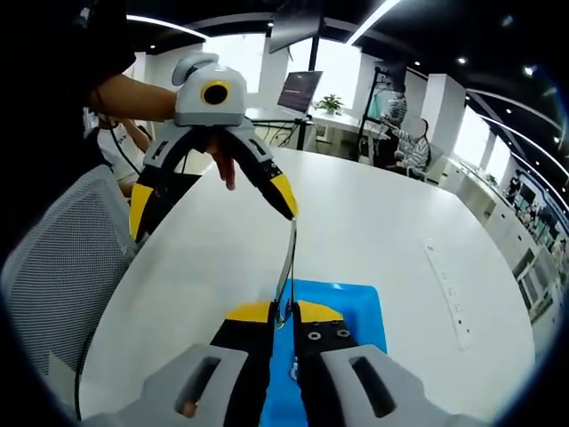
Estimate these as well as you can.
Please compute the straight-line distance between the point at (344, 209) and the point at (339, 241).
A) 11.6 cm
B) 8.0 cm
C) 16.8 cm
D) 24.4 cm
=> A
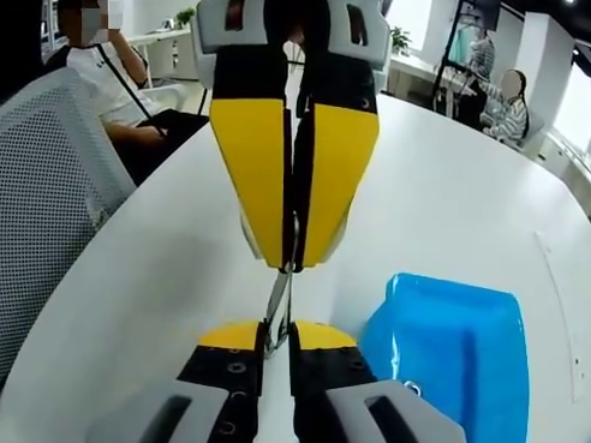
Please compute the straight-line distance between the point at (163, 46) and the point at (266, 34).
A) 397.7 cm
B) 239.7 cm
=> A
